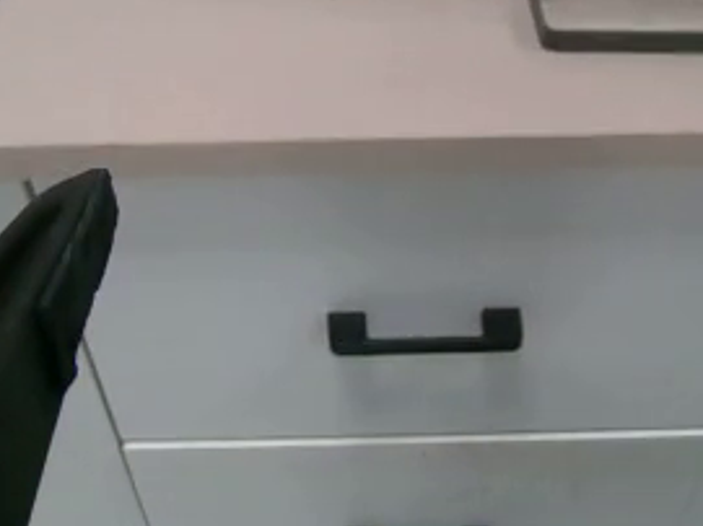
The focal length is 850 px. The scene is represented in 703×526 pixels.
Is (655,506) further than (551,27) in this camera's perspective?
Yes

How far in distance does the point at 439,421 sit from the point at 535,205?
6.64 inches

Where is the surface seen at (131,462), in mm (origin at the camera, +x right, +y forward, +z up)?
(-134, 516, -121)

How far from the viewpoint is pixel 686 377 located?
0.461 metres

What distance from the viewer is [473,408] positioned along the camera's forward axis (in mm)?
481

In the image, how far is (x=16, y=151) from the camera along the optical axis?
335 mm

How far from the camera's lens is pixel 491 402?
0.477 meters

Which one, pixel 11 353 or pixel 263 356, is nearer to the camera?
pixel 11 353

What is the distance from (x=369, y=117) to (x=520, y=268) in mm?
112

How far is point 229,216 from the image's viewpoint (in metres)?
0.376

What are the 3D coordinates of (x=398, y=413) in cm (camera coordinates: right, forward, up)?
(2.6, 48.4, -8.6)

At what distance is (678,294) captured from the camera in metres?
0.415

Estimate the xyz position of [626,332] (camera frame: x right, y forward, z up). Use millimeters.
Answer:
(143, 435, -37)

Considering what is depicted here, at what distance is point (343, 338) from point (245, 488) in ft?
0.554

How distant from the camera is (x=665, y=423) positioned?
491 mm

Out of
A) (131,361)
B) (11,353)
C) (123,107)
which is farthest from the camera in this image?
(131,361)

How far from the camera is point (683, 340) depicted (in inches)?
17.34

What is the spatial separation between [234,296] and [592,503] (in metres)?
0.297

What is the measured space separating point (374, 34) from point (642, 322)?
19.9 centimetres

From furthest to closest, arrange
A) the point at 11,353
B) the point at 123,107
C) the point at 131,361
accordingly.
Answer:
1. the point at 131,361
2. the point at 123,107
3. the point at 11,353

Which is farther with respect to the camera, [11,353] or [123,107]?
[123,107]

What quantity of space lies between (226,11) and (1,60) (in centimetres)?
10.6

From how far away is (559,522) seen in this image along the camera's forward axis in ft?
1.885
